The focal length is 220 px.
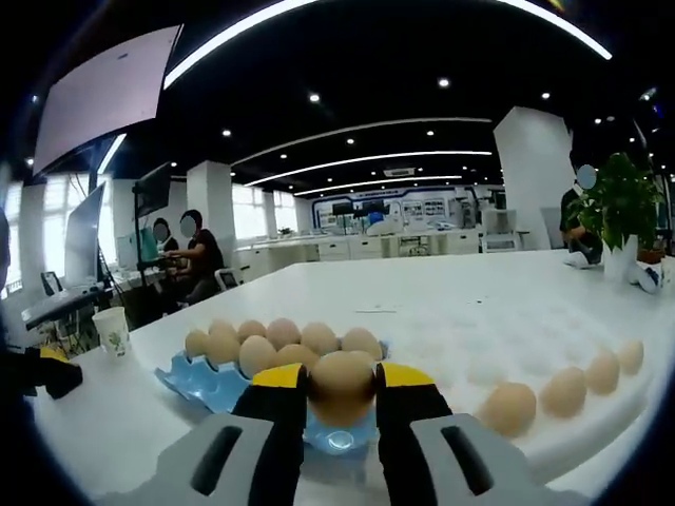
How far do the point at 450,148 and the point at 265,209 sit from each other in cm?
507.8

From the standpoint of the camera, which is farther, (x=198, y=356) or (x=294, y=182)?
(x=294, y=182)

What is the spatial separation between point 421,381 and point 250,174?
6154 mm

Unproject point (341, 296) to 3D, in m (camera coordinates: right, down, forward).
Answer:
(0.001, 0.080, 0.510)

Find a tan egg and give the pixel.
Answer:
(342, 386)

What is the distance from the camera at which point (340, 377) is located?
0.094m

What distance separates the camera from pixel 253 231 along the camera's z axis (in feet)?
18.757

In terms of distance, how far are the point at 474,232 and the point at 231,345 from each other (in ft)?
8.953

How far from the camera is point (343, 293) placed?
21.18 inches

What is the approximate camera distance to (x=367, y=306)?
434 mm

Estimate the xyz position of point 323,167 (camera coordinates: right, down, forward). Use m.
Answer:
(-0.437, -2.345, 5.143)

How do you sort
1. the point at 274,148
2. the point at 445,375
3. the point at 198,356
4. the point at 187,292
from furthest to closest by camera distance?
the point at 274,148 > the point at 187,292 > the point at 198,356 > the point at 445,375

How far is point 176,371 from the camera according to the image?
0.184 meters

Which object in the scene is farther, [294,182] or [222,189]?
[294,182]

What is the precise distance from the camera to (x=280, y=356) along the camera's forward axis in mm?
174

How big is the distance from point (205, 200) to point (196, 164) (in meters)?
0.909

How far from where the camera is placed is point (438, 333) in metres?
0.228

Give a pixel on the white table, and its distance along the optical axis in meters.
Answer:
[475, 306], 0.349 meters

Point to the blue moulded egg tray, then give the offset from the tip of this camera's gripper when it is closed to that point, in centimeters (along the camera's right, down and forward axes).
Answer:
(195,382), offset (-16.2, 6.9, 4.2)

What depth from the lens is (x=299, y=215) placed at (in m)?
6.012
